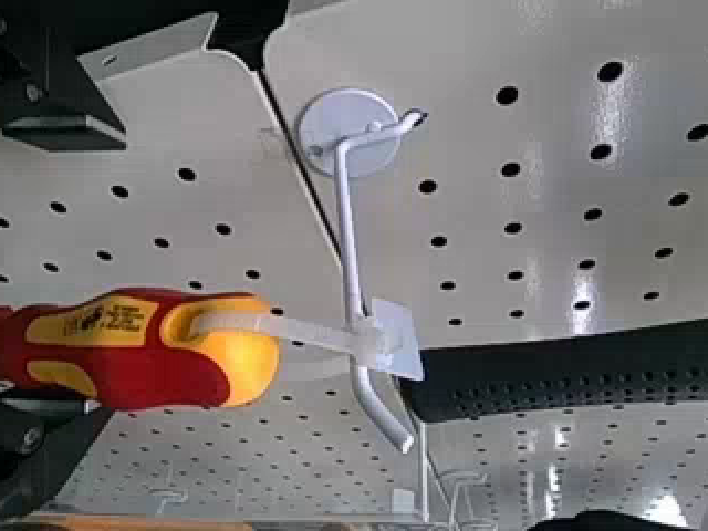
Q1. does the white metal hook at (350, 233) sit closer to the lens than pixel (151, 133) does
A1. yes

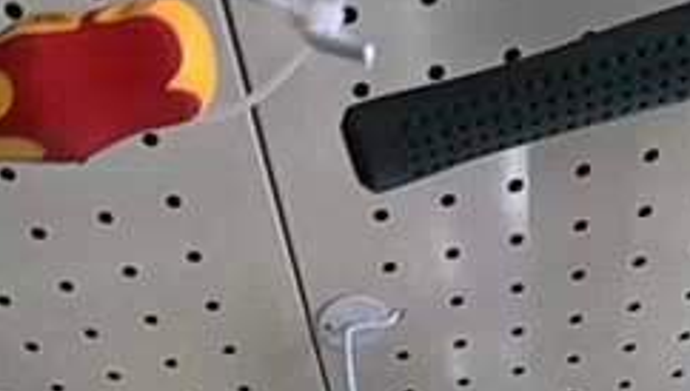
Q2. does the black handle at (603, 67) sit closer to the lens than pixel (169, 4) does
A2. no

